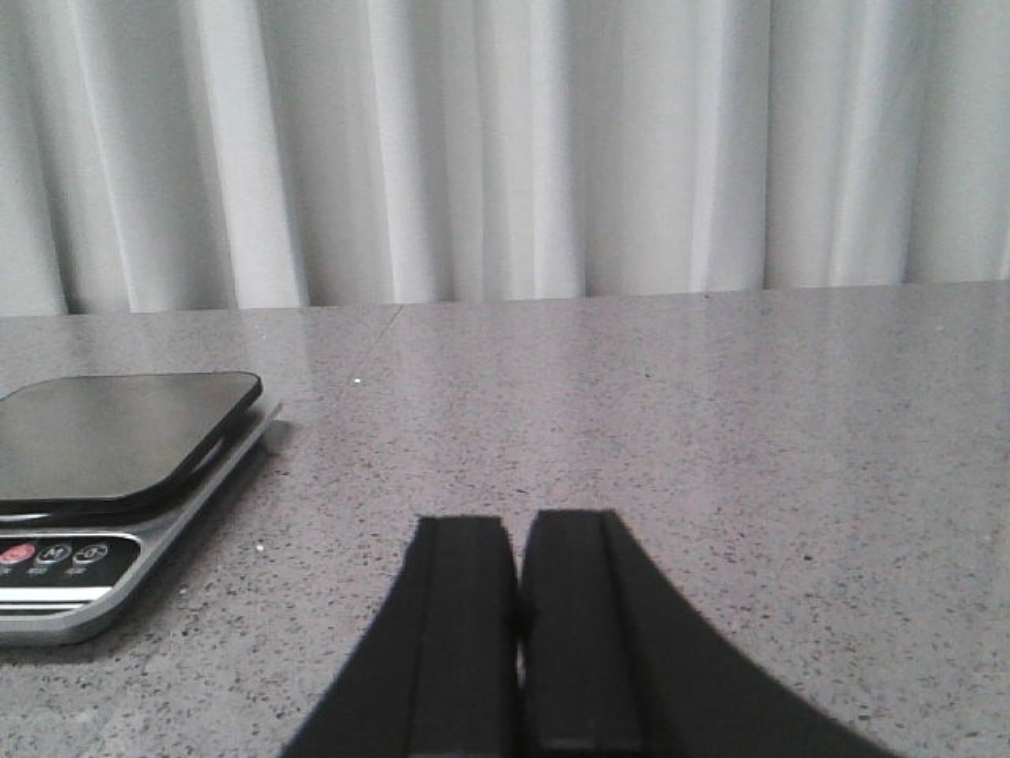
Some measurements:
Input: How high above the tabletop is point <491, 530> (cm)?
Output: 13.5 cm
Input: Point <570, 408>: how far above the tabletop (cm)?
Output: 0.0 cm
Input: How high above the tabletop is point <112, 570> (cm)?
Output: 2.3 cm
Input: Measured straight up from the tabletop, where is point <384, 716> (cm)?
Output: 13.7 cm
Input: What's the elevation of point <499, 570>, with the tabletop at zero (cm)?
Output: 13.5 cm
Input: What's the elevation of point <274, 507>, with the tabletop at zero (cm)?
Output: 0.0 cm
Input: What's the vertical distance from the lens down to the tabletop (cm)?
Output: 18.8 cm
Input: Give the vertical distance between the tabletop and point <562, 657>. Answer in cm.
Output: 13.4 cm
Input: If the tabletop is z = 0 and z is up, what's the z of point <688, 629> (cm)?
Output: 13.6 cm
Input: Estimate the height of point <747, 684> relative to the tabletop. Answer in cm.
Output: 13.7 cm
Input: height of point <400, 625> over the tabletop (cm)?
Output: 13.6 cm
